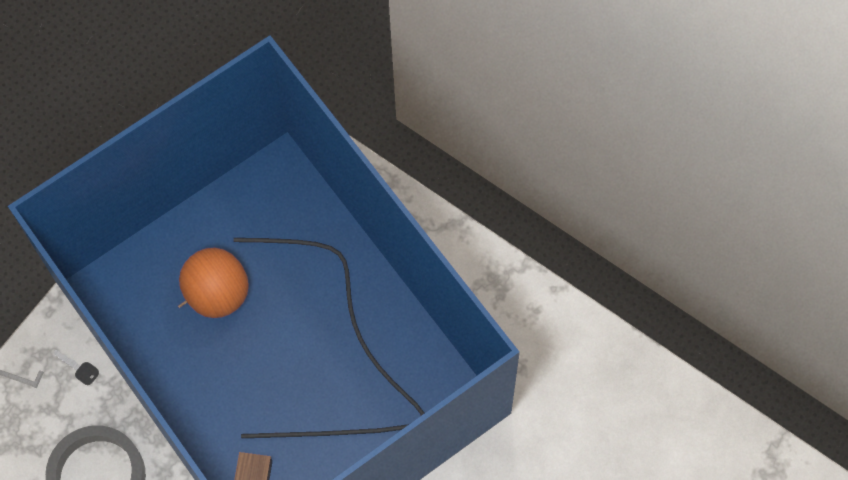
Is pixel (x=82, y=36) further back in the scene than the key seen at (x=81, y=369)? Yes
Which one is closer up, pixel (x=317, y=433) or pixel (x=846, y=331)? Pixel (x=317, y=433)
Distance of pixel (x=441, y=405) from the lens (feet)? About 5.2 feet
